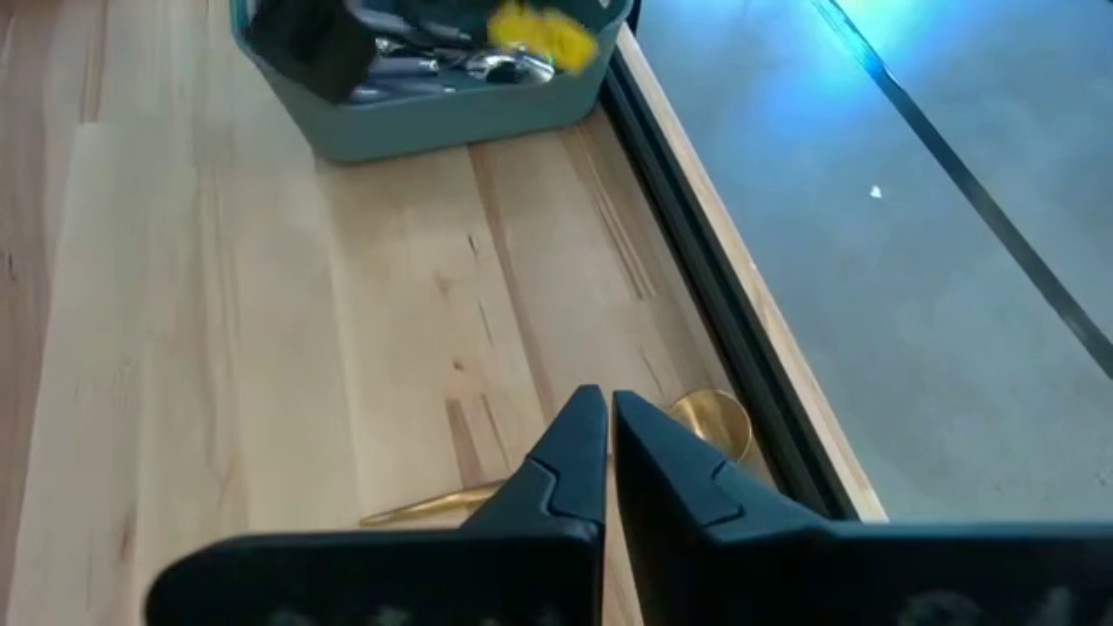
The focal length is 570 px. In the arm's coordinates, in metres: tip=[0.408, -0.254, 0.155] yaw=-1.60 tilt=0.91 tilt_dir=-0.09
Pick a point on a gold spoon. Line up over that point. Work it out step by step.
Gold spoon: at (708, 411)
Going straight down, the gripper lands at: (561, 546)
Gap right in the image: about 0.068 m
Gap up in the image: about 0.059 m
Image right, in the arm's axes = (cos(yaw), sin(yaw)) = (cos(-1.60), sin(-1.60)) = (-0.029, -1.000)
Image up, in the arm's axes = (-sin(yaw), cos(yaw)) = (1.000, -0.029)
Move = gap right * image right + gap up * image up = 0.068 * (-0.029, -1.000) + 0.059 * (1.000, -0.029) = (0.057, -0.070) m
Goal = tip + move = (0.408, -0.254) + (0.057, -0.070) = (0.465, -0.324) m
Distance to move = sqrt(0.057^2 + (-0.070)^2) = 0.090 m
Lined up already (within 0.02 m)? 0.090 >= 0.02, so no
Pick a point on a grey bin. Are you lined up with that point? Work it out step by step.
Grey bin: at (353, 133)
Going straight down, the gripper lands at: (561, 546)
Gap right in the image: about -0.119 m
Gap up in the image: about 0.201 m
Image right, in the arm's axes = (cos(yaw), sin(yaw)) = (cos(-1.60), sin(-1.60)) = (-0.029, -1.000)
Image up, in the arm's axes = (-sin(yaw), cos(yaw)) = (1.000, -0.029)
Move = gap right * image right + gap up * image up = -0.119 * (-0.029, -1.000) + 0.201 * (1.000, -0.029) = (0.204, 0.113) m
Goal = tip + move = (0.408, -0.254) + (0.204, 0.113) = (0.612, -0.141) m
Distance to move = sqrt(0.204^2 + 0.113^2) = 0.233 m
Lined up (within 0.02 m)? 0.233 >= 0.02, so no
